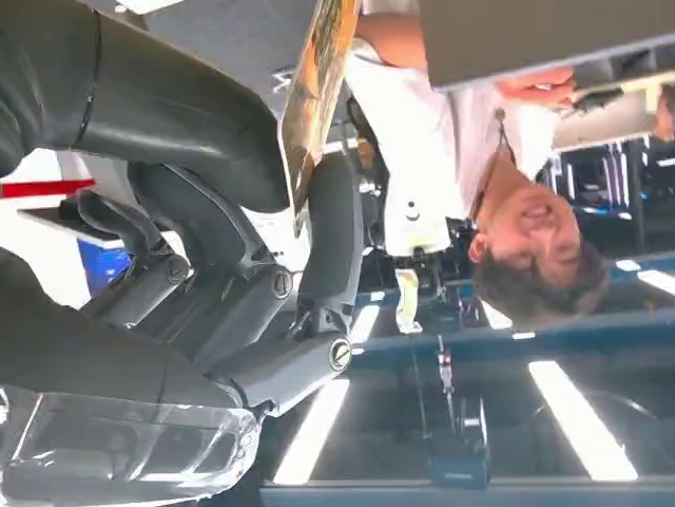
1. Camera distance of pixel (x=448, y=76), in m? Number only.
0.259
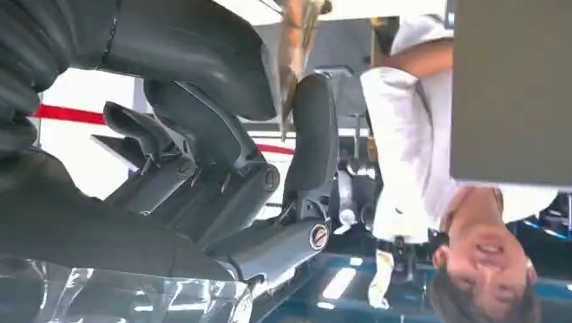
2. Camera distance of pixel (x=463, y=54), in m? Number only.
0.276
